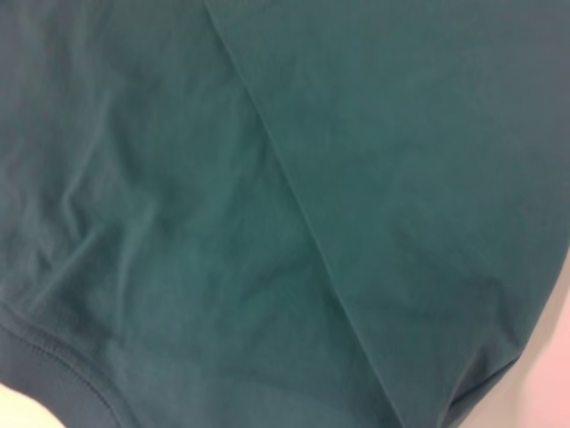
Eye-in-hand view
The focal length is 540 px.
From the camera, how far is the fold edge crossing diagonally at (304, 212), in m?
I'd say 0.226 m.

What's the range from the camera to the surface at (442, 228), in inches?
The surface at (442, 228) sits about 8.4 in away.

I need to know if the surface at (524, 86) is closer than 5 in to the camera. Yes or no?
no

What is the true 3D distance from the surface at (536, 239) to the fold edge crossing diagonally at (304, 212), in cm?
Estimated: 9.0 cm.

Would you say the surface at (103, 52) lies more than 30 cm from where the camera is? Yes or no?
no

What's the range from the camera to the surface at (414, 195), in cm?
About 21.8 cm.

